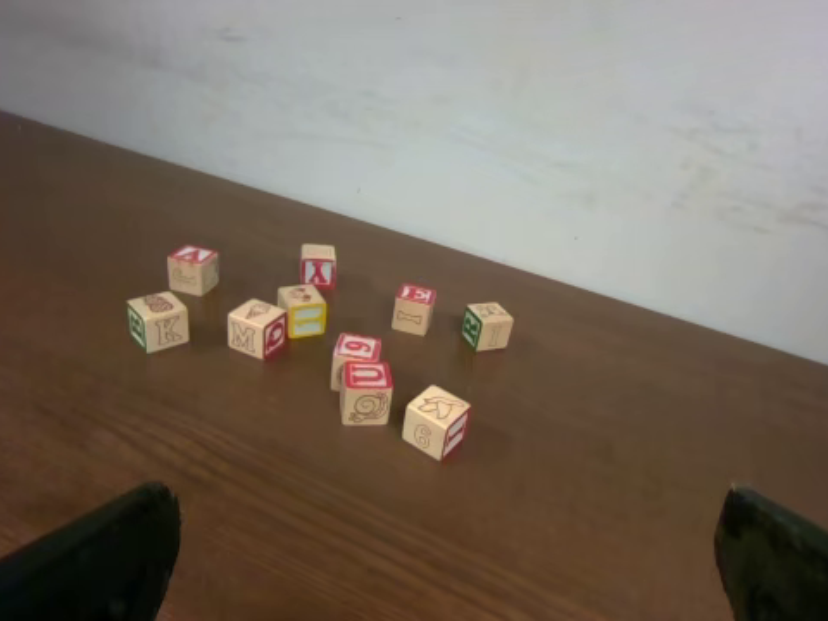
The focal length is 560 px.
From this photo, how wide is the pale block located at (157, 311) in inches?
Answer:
1.5 inches.
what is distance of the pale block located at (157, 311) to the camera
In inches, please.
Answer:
15.3 inches.
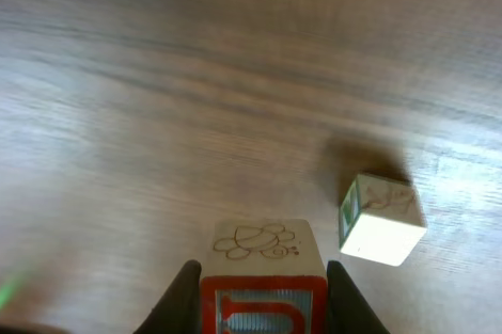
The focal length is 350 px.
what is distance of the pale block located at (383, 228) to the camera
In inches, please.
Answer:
6.2 inches.
